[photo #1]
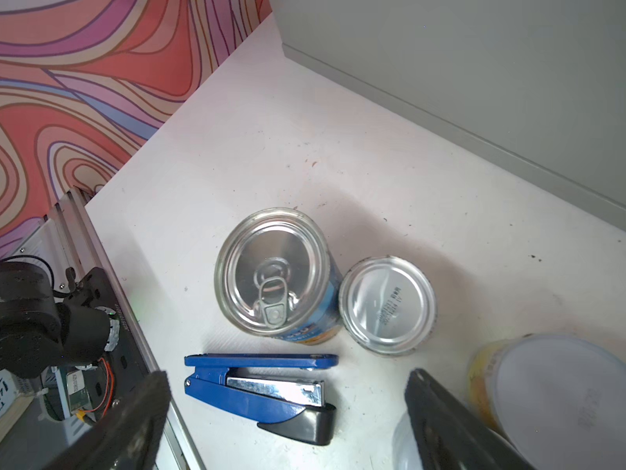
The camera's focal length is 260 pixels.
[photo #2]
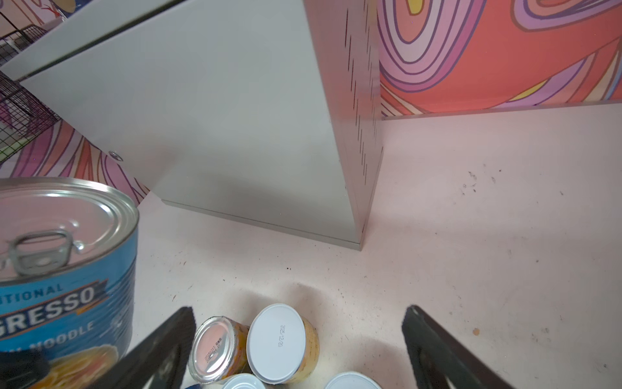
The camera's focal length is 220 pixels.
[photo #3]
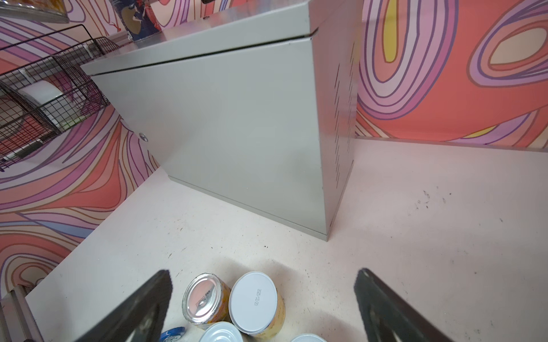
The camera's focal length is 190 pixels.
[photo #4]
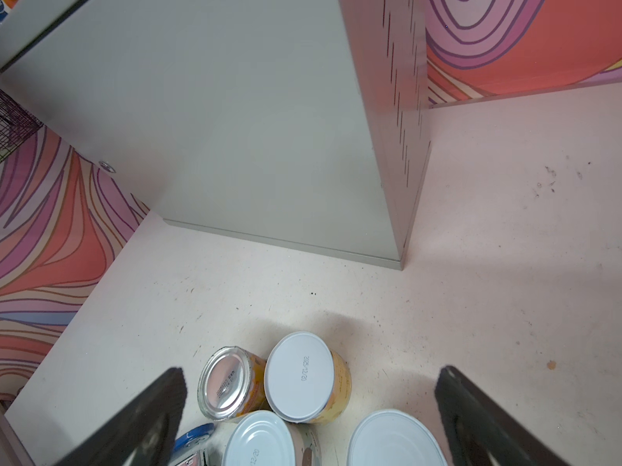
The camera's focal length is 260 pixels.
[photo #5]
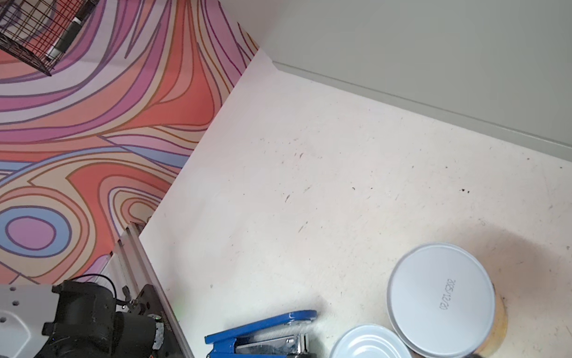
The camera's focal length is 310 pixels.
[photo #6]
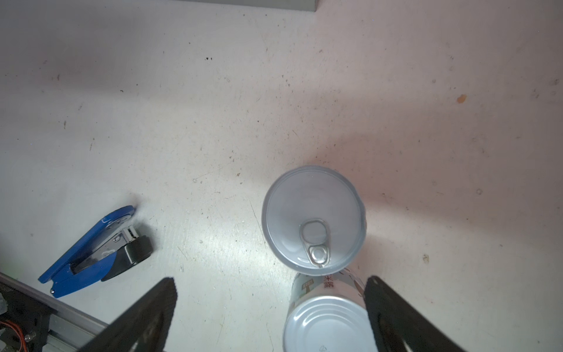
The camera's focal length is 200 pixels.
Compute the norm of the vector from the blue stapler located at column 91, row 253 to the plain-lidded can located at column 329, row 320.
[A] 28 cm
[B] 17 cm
[A]

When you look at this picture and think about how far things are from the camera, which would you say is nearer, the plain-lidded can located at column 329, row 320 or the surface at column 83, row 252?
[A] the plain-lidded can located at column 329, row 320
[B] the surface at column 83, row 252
[A]

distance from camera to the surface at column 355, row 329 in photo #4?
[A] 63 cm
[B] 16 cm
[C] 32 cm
[C]

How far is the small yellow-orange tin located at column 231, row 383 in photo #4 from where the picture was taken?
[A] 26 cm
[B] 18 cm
[A]

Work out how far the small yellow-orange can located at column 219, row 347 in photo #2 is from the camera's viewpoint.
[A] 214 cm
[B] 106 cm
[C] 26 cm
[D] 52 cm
[C]

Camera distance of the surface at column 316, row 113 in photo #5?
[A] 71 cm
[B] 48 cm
[B]

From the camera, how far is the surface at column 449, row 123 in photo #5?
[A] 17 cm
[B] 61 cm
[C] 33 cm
[C]

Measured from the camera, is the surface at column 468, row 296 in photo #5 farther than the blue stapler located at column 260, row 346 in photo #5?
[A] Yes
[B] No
[B]

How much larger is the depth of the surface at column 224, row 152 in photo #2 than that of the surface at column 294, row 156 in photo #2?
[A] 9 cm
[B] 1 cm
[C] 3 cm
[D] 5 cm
[D]

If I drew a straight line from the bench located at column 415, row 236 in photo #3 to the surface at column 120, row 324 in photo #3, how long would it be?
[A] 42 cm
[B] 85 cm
[A]

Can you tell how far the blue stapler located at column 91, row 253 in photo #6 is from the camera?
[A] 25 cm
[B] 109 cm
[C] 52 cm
[A]

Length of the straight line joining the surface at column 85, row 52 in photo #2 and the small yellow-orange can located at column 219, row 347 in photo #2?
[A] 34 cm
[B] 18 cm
[A]

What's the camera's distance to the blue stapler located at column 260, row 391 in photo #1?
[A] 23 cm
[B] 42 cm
[A]

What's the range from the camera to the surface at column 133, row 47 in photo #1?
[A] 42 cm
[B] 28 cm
[A]

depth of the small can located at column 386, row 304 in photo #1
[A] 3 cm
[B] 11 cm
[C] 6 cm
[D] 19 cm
[D]

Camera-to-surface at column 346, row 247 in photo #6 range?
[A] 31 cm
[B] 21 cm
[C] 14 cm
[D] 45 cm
[C]

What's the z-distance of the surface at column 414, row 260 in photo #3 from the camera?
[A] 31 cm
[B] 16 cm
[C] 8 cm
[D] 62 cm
[A]

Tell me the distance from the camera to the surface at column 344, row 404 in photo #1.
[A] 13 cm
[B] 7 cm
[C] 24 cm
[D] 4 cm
[C]

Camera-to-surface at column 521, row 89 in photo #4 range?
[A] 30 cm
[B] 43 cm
[B]

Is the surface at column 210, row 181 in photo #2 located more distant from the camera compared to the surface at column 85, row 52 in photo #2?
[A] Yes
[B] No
[A]

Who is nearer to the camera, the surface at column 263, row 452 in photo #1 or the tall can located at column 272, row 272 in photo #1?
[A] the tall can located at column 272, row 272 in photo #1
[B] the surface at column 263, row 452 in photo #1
[A]

